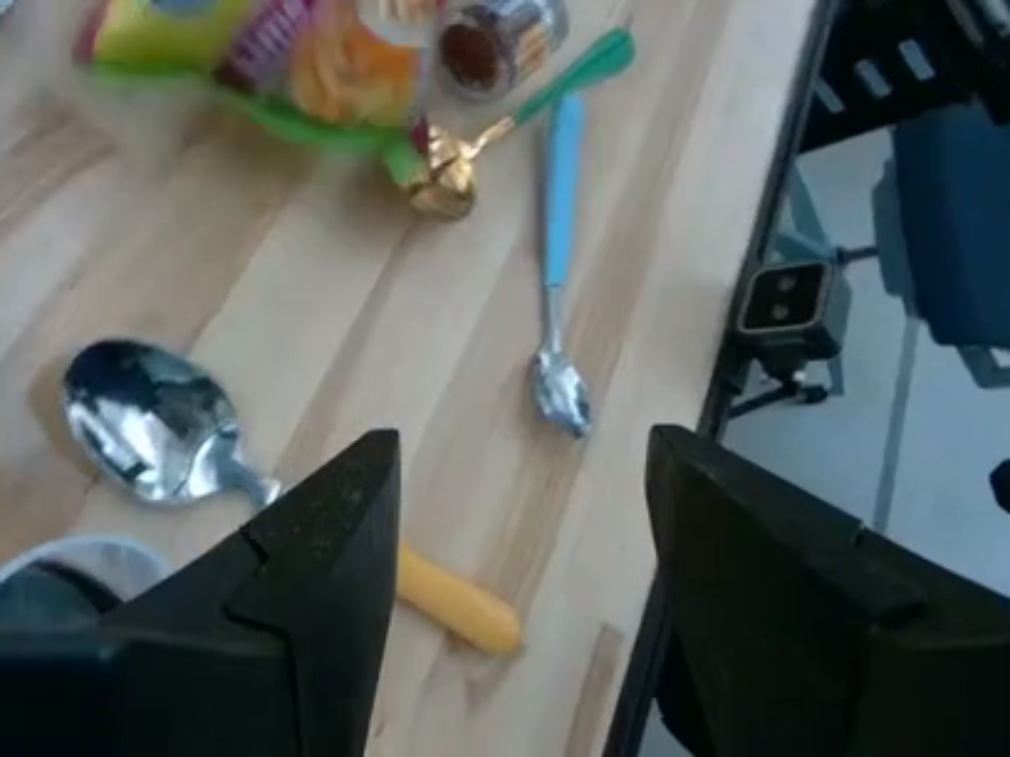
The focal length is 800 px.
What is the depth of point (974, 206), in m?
1.490
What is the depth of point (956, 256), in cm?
142.1
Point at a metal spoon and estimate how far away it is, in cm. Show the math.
Location: (560, 387)
Endpoints: (555, 110), (562, 426)
Span in pixels = √((562 − 555)² + (426 − 110)²) = 316 px
True span ≈ 14.1 cm
Depth = focal length × true span / span in pixels = 800 × 14.1 / 316 = 35.7 cm
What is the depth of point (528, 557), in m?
0.323
